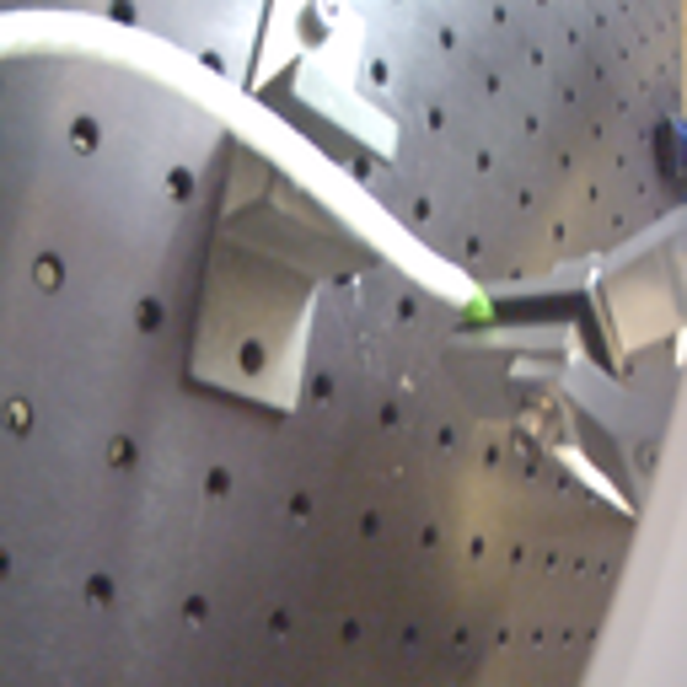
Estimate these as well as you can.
Which one is more in the foreground, the spot at pixel (678, 83) or the fixture at (271, 271)? Reply in plain English.

Should be the fixture at (271, 271).

Depth to the spot at pixel (297, 335), please. I need it in centimetres. Roughly is fine. Reply in plain English.

Close to 15 cm.

Does the spot at pixel (34, 517) sit beyond the 28 cm mark from the camera? True or false?

false

Need depth of the spot at pixel (217, 50) from the camera. I need it in centimetres. Roughly is fine. Reply in plain English.

The spot at pixel (217, 50) sits about 14 cm away.

which of the spot at pixel (362, 603) and the spot at pixel (534, 517) does the camera see from farther away
Reply in plain English.

The more distant is the spot at pixel (534, 517).

